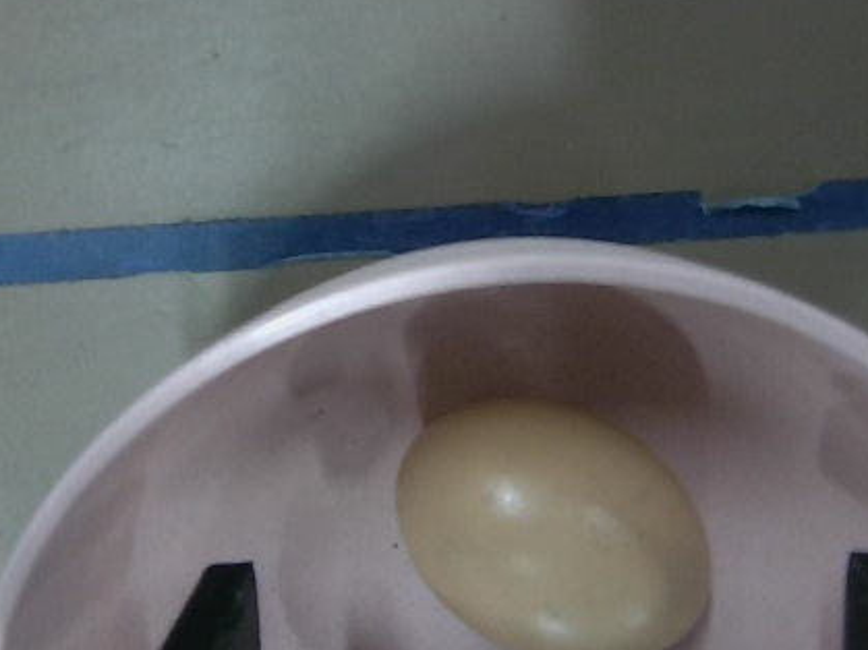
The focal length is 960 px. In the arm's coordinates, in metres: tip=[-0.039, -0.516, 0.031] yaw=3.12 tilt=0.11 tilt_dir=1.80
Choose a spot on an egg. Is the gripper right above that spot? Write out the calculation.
Egg: pixel (552, 533)
Spot straight below the gripper: (544, 583)
Error right in the image ≈ 0.001 m
Error up in the image ≈ 0.009 m
Image right, in the arm's axes = (cos(yaw), sin(yaw)) = (cos(3.12), sin(3.12)) = (-1.000, 0.022)
Image up, in the arm's axes = (-sin(yaw), cos(yaw)) = (-0.022, -1.000)
Move = error right × image right + error up × image up = 0.001 × (-1.000, 0.022) + 0.009 × (-0.022, -1.000) = (-0.001, -0.009) m
Target = tip + move = (-0.039, -0.516) + (-0.001, -0.009) = (-0.040, -0.525) m
Distance to move = √((-0.001)² + (-0.009)²) = 0.009 m
Lined up (within 0.02 m)? 0.009 < 0.02, so yes
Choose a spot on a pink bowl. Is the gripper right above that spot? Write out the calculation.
Pink bowl: pixel (775, 383)
Spot straight below the gripper: (544, 583)
Error right in the image ≈ 0.042 m
Error up in the image ≈ 0.028 m
Image right, in the arm's axes = (cos(yaw), sin(yaw)) = (cos(3.12), sin(3.12)) = (-1.000, 0.022)
Image up, in the arm's axes = (-sin(yaw), cos(yaw)) = (-0.022, -1.000)
Move = error right × image right + error up × image up = 0.042 × (-1.000, 0.022) + 0.028 × (-0.022, -1.000) = (-0.043, -0.027) m
Target = tip + move = (-0.039, -0.516) + (-0.043, -0.027) = (-0.082, -0.543) m
Distance to move = √((-0.043)² + (-0.027)²) = 0.051 m
Lined up (within 0.02 m)? 0.051 ≥ 0.02, so no
